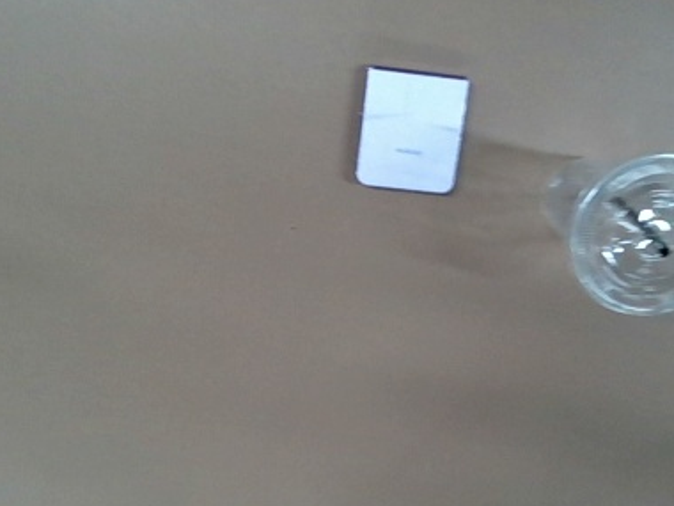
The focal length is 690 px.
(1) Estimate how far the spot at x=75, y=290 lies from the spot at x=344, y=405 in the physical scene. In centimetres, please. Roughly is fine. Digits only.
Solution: 25
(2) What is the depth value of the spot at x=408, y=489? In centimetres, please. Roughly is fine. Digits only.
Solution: 61
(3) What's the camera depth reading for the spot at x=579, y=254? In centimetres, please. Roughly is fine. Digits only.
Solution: 41
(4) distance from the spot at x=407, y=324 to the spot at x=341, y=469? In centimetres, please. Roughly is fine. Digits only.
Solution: 15
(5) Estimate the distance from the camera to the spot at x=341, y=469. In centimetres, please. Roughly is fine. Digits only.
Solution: 61
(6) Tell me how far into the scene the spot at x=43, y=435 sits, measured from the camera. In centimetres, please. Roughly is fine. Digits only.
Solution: 60
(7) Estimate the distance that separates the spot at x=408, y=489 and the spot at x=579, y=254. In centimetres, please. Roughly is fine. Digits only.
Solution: 30
